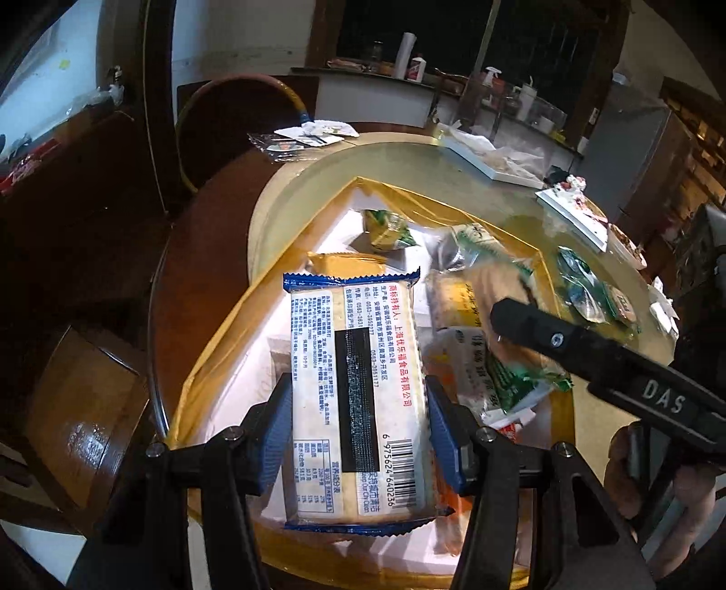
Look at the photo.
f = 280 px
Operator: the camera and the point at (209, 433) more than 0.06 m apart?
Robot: Yes
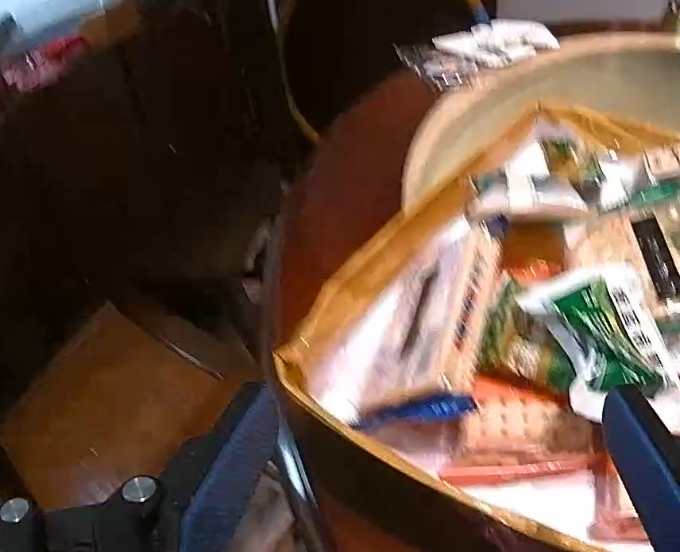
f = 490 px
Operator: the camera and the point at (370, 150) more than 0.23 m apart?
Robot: Yes
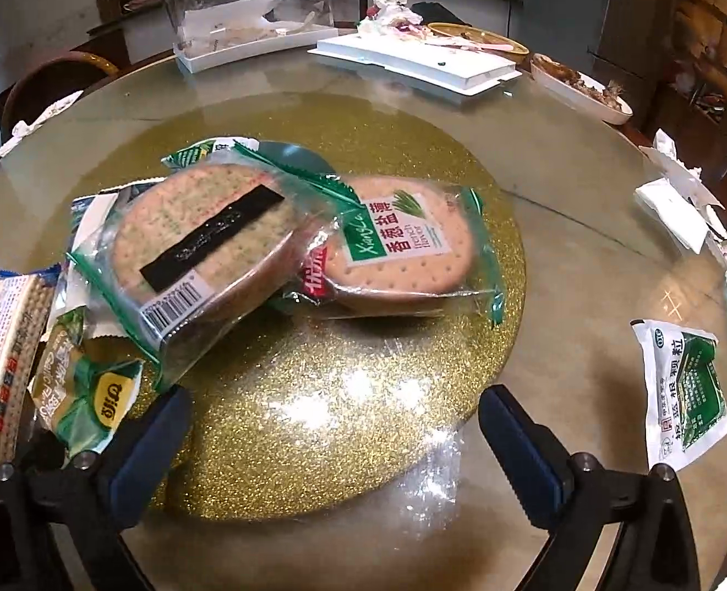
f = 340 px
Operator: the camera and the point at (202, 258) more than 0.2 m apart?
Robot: No
